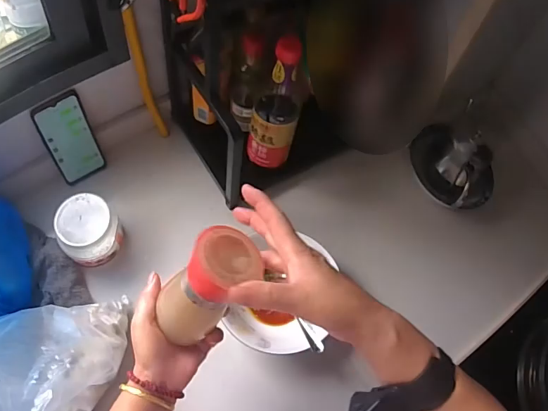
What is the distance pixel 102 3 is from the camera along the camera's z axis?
18.53 inches

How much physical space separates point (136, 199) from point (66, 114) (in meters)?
0.18

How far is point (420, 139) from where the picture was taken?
73.3 centimetres

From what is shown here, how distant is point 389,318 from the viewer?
1.054 ft

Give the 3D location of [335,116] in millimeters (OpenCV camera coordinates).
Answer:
(106, -154, 729)

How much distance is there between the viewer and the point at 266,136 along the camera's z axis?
0.61m

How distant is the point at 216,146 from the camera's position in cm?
68.7

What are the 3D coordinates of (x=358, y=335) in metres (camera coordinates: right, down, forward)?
(0.065, 0.098, 0.316)

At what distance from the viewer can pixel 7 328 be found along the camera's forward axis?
0.42m

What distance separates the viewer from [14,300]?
20.27 inches

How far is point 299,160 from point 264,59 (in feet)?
0.58

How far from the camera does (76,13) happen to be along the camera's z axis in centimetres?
48.8

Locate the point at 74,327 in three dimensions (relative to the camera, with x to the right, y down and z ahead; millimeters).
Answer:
(-252, 150, 492)

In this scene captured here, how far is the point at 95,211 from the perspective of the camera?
0.58 metres
